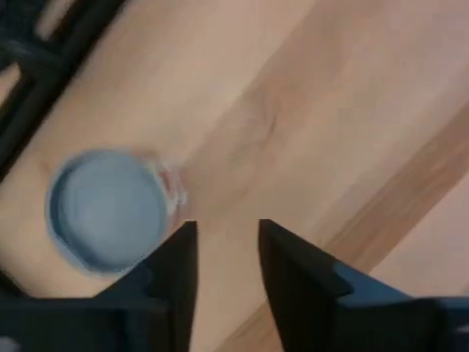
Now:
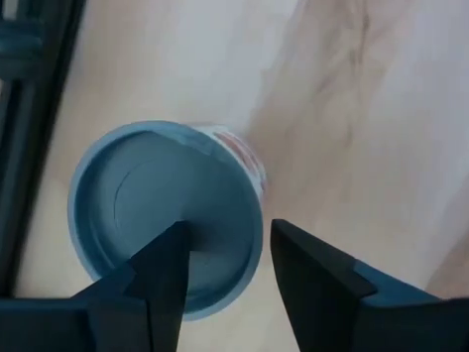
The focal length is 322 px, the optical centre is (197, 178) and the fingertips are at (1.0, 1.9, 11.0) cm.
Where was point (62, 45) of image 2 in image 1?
[71, 66]
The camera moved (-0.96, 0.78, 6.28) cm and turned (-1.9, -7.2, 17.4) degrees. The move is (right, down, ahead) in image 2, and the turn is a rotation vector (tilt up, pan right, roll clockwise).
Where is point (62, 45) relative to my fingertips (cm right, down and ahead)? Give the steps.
Match in image 1: (71, 66)
Lens distortion: small
Corrected for the turn = (71, 66) rotated by (1.9, 7.2, -17.4) degrees = (86, 95)
Parallax in y = 95 - 45 = 50 px
Pixels from centre = 95 - 178 = -83 px
Depth = (focal length * move down - pixels from centre * move ahead) / parallax = (322 * 0.78 - (-83) * 6.28) / 50 = (251.16 - (-521.24)) / 50 = 772.4 / 50 = 15.4 cm
Right of the camera = (x - centre x) * depth / focal length = (62 - 197) * 15.4 / 322 = -6.5 cm
Down from the camera = (y - centre y) * depth / focal length = (45 - 178) * 15.4 / 322 = -6.4 cm
Offset = (right, down, depth) - fingertips = (-6.5, -6.4, 15.4) - (1.0, 1.9, 11.0) = (-7.5, -8.3, 4.4) cm
Would closing now pinch that exact spot? no
